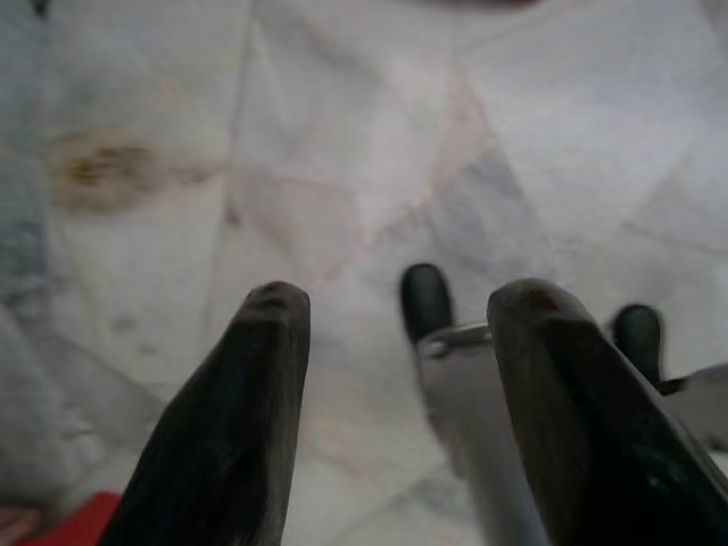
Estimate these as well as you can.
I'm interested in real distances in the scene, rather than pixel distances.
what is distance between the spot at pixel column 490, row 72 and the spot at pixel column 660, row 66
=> 8.3 in or so.
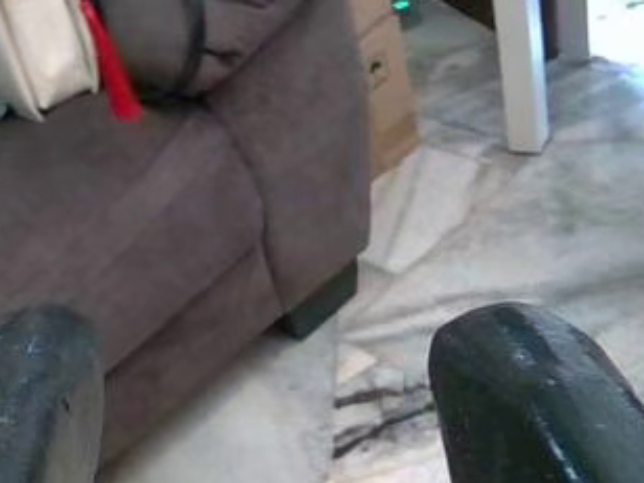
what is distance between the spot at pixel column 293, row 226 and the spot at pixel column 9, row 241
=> 14.2 in or so.
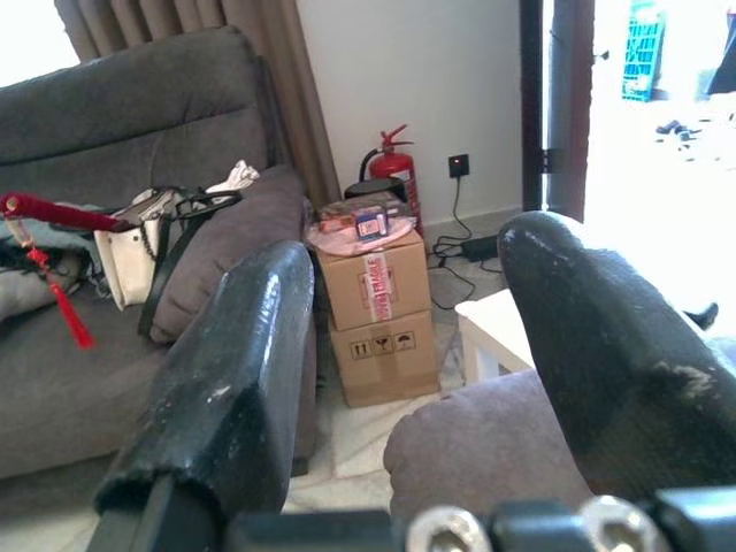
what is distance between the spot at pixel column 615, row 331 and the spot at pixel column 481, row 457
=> 11.6 in or so.
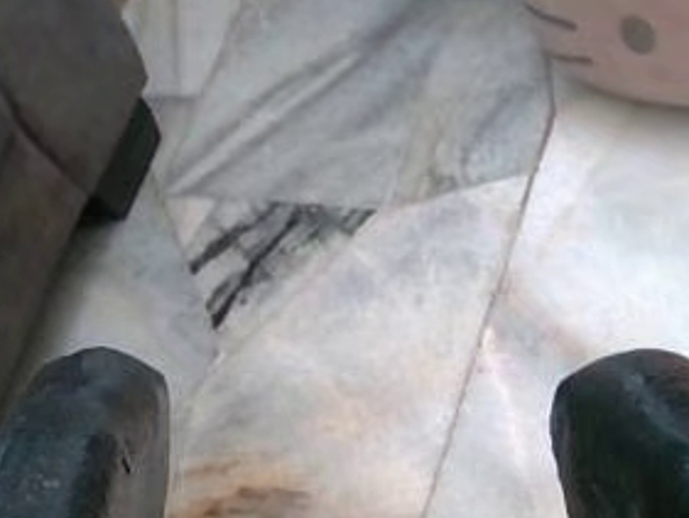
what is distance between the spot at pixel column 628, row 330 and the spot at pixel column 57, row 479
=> 31.5 in or so.
